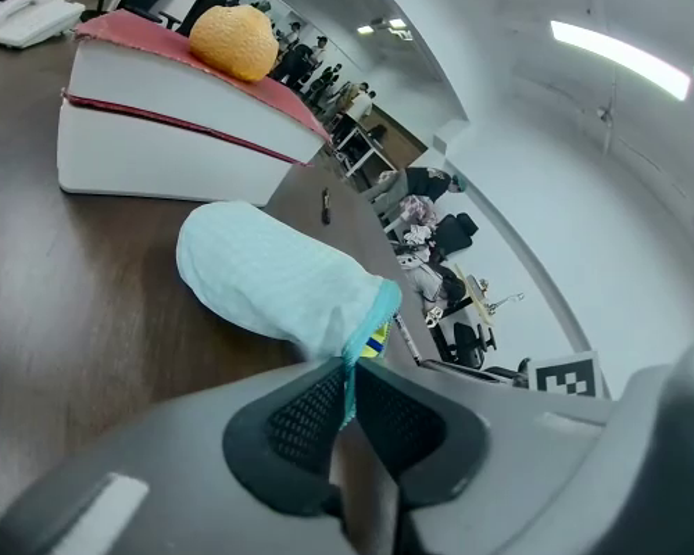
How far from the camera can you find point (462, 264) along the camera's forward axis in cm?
239.1

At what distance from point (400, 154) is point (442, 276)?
2.947 metres

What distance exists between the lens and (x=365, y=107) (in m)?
3.587

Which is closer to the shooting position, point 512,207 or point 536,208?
point 536,208

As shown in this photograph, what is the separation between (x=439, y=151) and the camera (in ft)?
9.041

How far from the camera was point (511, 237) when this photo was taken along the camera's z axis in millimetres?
2005

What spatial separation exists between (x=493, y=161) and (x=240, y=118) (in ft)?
10.328

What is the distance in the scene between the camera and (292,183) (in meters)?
0.391

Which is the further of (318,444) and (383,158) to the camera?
(383,158)

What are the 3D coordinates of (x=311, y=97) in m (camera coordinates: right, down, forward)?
(-0.917, -4.505, 4.115)

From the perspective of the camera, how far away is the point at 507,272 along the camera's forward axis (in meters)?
1.999

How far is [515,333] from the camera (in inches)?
72.28

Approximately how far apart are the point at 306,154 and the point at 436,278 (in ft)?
4.508

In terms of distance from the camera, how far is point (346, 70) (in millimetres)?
3773

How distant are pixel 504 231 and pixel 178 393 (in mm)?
2852

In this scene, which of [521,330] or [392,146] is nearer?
[521,330]

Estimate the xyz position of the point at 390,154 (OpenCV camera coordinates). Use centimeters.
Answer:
(83.4, -233.2, 351.1)

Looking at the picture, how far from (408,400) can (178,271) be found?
19.9 cm

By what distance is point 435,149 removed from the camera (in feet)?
9.206

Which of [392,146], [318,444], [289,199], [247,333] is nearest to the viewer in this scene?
[318,444]

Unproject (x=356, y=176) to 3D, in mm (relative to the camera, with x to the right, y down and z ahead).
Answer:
(167, -1891, 3631)

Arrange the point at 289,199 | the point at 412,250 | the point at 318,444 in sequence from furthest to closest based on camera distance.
1. the point at 412,250
2. the point at 289,199
3. the point at 318,444

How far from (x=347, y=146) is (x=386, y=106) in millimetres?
1331
